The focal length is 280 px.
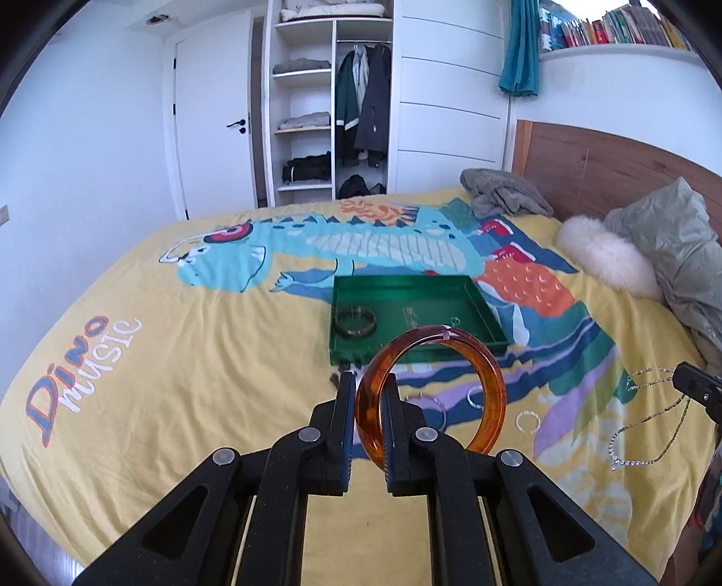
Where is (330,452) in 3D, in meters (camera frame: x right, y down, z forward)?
(-0.010, 0.041, 0.070)

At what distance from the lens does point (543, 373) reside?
0.39 metres

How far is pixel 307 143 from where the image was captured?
5.781 feet

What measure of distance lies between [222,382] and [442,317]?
41.1 centimetres

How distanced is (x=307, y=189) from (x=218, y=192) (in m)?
0.87

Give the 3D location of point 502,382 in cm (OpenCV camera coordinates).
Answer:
(6.9, 3.8, 12.6)

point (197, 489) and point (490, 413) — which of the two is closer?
point (197, 489)

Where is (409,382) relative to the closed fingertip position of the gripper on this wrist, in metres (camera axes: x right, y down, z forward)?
(0.064, 0.078, 0.273)

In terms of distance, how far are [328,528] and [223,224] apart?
112.5 cm

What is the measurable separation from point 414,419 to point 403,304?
0.47 m

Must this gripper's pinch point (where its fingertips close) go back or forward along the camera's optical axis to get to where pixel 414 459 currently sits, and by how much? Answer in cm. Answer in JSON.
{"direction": "back", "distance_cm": 6.0}

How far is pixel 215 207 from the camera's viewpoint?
1990 mm

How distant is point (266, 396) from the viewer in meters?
0.38

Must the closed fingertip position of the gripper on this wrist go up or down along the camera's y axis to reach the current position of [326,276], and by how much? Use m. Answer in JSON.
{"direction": "up", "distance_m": 0.104}

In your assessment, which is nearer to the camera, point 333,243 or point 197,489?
point 197,489

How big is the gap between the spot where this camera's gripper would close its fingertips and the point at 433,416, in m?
0.27

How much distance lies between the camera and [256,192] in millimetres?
1897

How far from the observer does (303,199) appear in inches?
68.44

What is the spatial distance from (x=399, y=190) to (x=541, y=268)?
1176 mm

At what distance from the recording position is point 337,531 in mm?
230

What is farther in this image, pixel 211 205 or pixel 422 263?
pixel 211 205

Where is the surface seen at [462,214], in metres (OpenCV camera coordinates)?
(0.368, -0.357, 0.984)

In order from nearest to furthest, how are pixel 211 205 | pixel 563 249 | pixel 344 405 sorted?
pixel 344 405, pixel 563 249, pixel 211 205

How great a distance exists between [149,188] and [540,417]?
2.66 metres

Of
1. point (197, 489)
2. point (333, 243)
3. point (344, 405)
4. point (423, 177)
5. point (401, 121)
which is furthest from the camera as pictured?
point (423, 177)

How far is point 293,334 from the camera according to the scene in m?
0.48

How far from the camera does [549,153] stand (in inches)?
37.00
